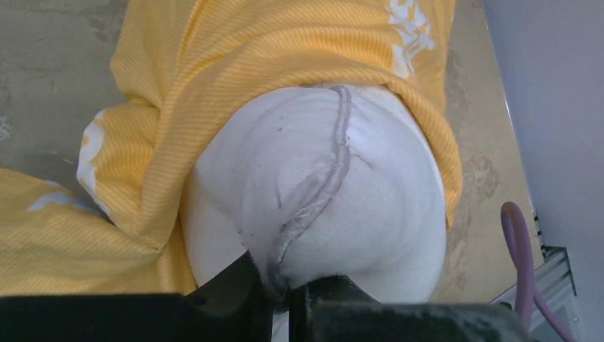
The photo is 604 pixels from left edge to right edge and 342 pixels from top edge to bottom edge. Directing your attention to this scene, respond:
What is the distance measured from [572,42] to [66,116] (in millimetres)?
727

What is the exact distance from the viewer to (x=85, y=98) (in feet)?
1.144

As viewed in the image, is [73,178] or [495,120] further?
[495,120]

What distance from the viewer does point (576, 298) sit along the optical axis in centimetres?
67.5

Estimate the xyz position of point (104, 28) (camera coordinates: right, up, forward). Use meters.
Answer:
(-0.201, 0.145, 0.360)

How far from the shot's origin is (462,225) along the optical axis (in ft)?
1.859

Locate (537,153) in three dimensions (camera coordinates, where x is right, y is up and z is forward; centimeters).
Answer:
(45.1, 3.4, 66.2)

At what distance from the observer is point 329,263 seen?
0.324 ft

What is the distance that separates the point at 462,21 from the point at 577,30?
177mm

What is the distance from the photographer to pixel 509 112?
0.642 m

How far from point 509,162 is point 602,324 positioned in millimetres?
357

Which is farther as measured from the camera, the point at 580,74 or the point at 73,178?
the point at 580,74

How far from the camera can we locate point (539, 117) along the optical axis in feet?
2.102

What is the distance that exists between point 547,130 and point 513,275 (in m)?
0.273

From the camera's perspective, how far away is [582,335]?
0.677 m

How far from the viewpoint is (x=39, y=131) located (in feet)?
1.085

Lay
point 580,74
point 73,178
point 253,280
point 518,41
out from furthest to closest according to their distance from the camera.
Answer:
point 518,41, point 580,74, point 73,178, point 253,280
